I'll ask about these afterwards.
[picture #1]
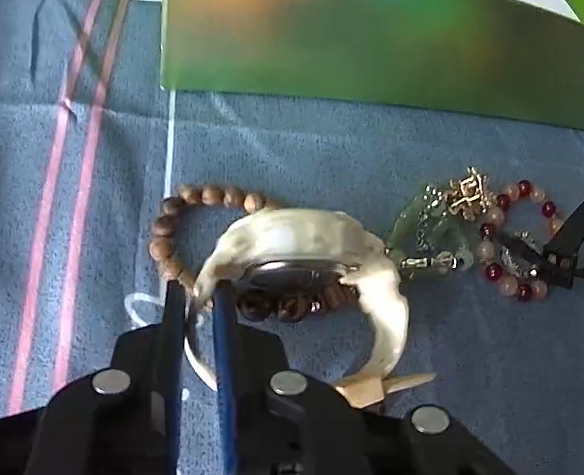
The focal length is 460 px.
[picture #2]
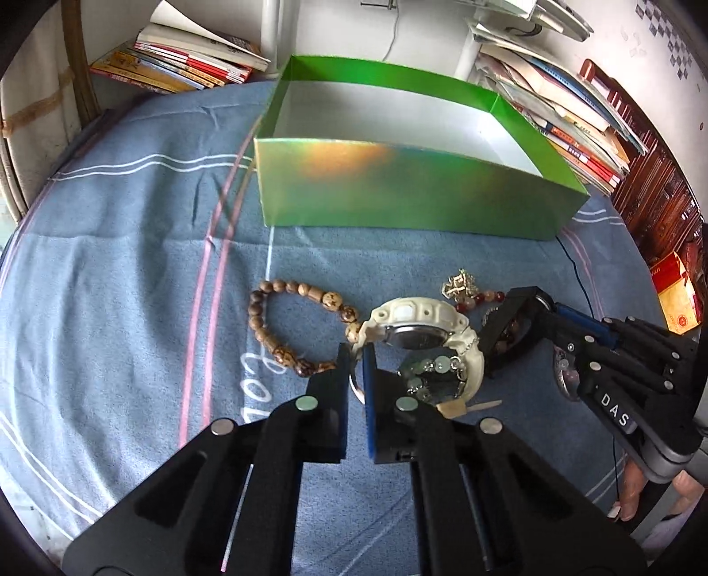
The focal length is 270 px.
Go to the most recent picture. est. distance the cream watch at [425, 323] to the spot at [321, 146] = 10.3 cm
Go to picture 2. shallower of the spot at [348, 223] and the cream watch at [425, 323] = The cream watch at [425, 323]
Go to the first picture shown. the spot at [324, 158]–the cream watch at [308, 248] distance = 7.5 cm
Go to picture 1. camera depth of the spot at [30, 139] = 15.9 cm
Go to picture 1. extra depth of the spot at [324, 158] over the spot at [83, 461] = 13.1 cm
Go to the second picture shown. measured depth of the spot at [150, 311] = 13.9 cm
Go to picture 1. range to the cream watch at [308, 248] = 12.4 cm
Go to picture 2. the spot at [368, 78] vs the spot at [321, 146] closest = The spot at [321, 146]
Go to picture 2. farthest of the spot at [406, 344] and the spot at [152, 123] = The spot at [152, 123]
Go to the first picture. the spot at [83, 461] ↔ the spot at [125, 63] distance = 17.6 cm
